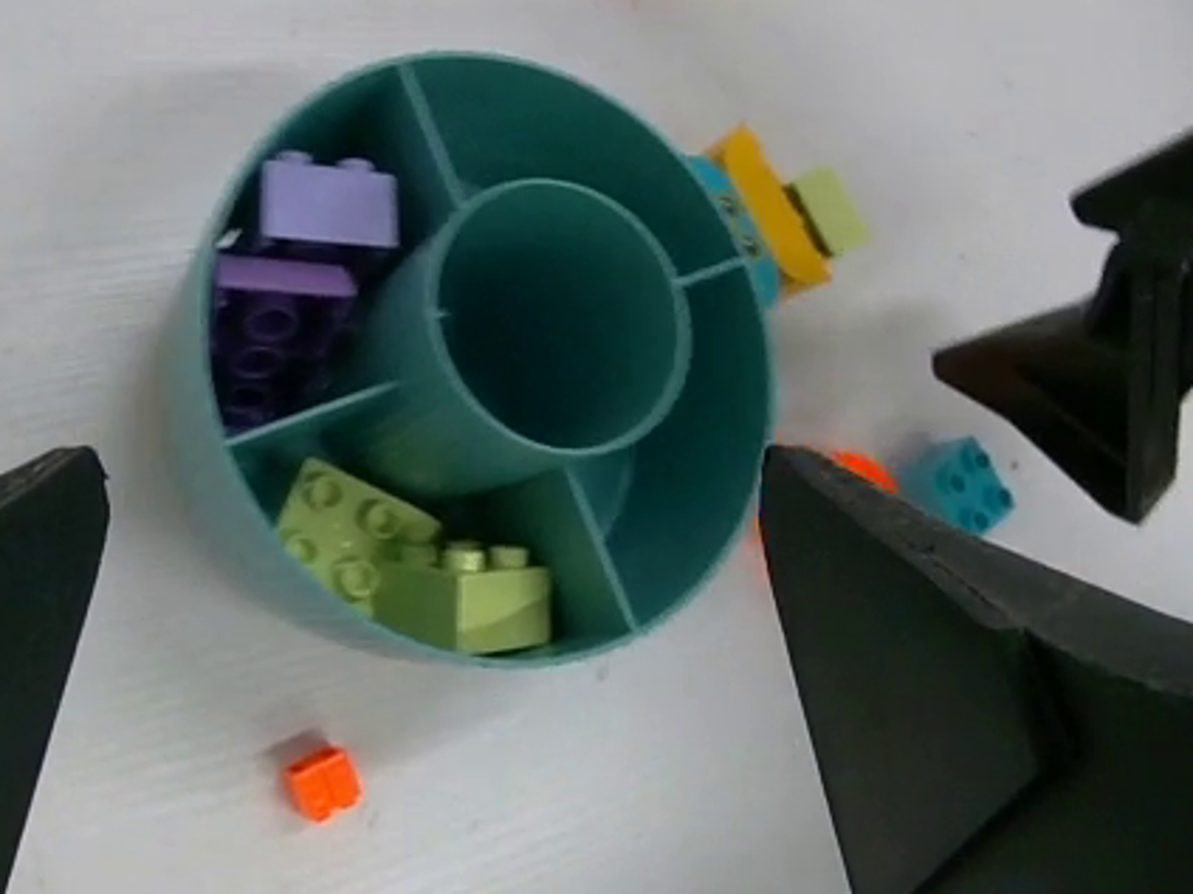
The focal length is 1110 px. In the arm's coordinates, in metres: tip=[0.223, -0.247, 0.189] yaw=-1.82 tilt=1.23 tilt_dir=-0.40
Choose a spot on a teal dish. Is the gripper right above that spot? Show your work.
Teal dish: pixel (201, 463)
Going straight down, the gripper lands at: (257, 559)
Offset right in the image ~ -0.012 m
Offset up in the image ~ 0.023 m
Image right, in the arm's axes = (cos(yaw), sin(yaw)) = (cos(-1.82), sin(-1.82)) = (-0.247, -0.969)
Image up, in the arm's axes = (-sin(yaw), cos(yaw)) = (0.969, -0.247)
Move = offset right * image right + offset up * image up = -0.012 * (-0.247, -0.969) + 0.023 * (0.969, -0.247) = (0.025, 0.006) m
Target = tip + move = (0.223, -0.247) + (0.025, 0.006) = (0.248, -0.241) m
Distance to move = sqrt(0.025**2 + 0.006**2) = 0.026 m
Lined up (within 0.02 m)? 0.026 >= 0.02, so no
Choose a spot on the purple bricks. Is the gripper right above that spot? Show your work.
Purple bricks: pixel (286, 314)
Going straight down, the gripper lands at: (257, 559)
Offset right in the image ~ 0.004 m
Offset up in the image ~ 0.058 m
Image right, in the arm's axes = (cos(yaw), sin(yaw)) = (cos(-1.82), sin(-1.82)) = (-0.247, -0.969)
Image up, in the arm's axes = (-sin(yaw), cos(yaw)) = (0.969, -0.247)
Move = offset right * image right + offset up * image up = 0.004 * (-0.247, -0.969) + 0.058 * (0.969, -0.247) = (0.055, -0.018) m
Target = tip + move = (0.223, -0.247) + (0.055, -0.018) = (0.278, -0.265) m
Distance to move = sqrt(0.055**2 + (-0.018)**2) = 0.058 m
Lined up (within 0.02 m)? 0.058 >= 0.02, so no
